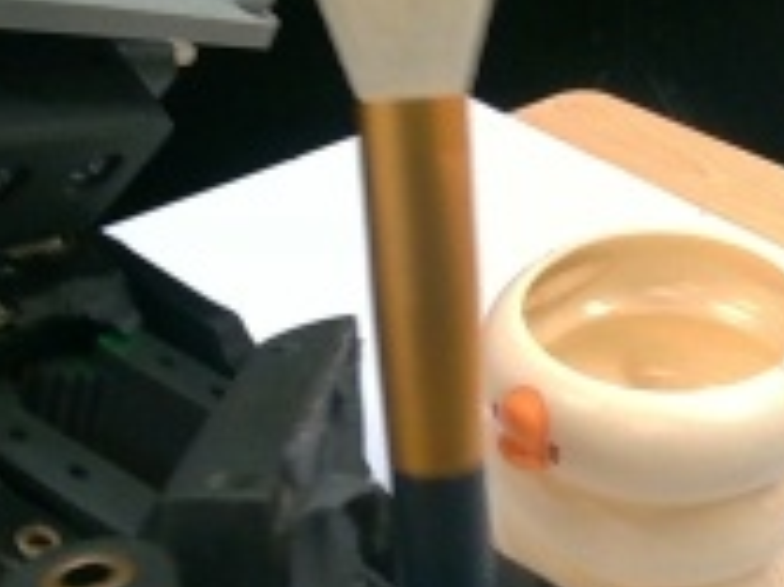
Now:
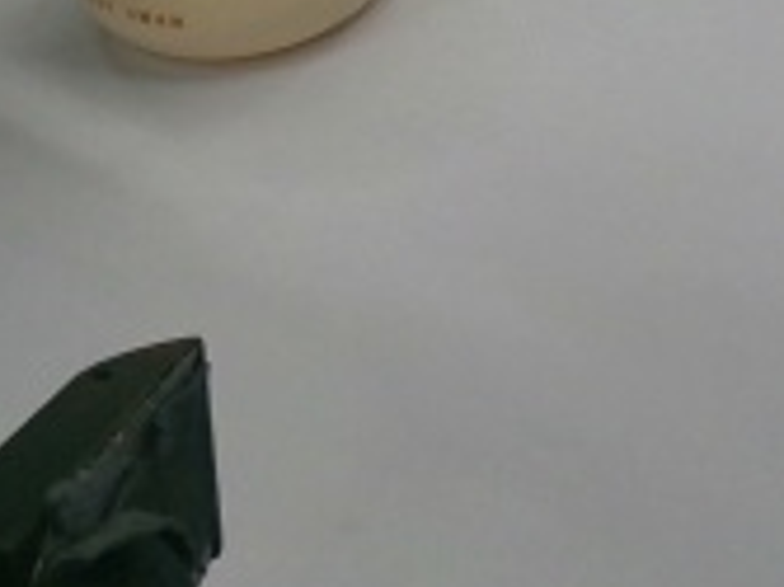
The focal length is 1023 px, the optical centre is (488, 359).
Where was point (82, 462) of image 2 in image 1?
on the gripper
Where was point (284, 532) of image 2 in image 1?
out of view
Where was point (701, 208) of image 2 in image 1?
out of view
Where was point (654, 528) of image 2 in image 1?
out of view
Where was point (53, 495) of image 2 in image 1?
on the gripper
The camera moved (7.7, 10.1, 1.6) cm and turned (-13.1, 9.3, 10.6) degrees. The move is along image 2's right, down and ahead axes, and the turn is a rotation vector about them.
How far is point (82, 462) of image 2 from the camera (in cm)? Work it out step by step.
Match in image 1: it moves with the camera, so can't triangulate
Depth ≈ 7.8 cm
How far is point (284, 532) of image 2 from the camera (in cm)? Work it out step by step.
Match in image 1: out of view, so can't triangulate
Depth ≈ 20.1 cm
